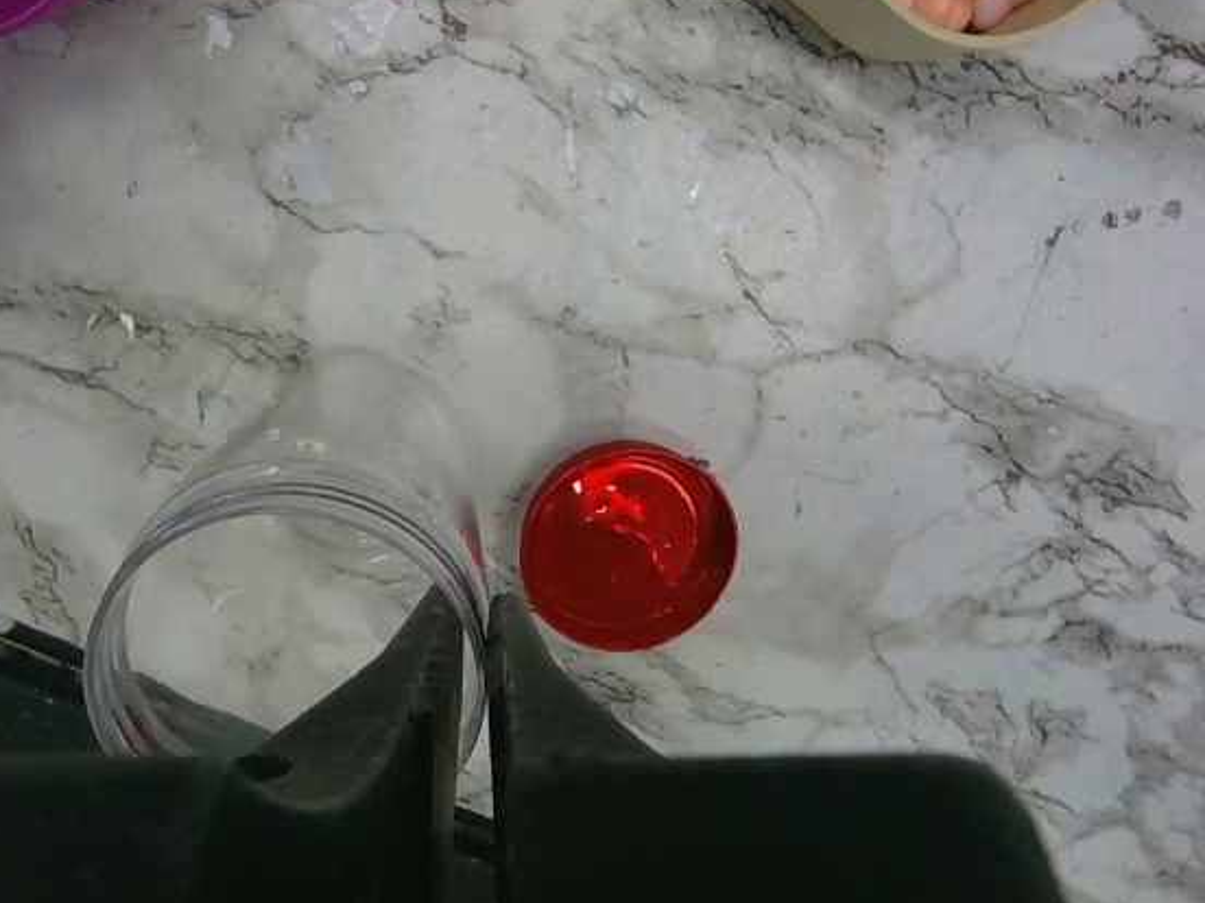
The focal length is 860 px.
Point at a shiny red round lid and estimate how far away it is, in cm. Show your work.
Location: (629, 533)
Opposite edges: (585, 644), (670, 450)
Apparent span = sqrt((670 - 585)^2 + (644 - 450)^2) = 212 px
True span ≈ 6.5 cm
Depth = focal length * true span / apparent span = 860 * 6.5 / 212 = 26.4 cm
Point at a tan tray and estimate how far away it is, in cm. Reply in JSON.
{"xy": [843, 9], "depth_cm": 19.1}
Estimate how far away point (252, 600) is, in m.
0.26
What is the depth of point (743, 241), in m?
0.24
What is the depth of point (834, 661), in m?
0.29
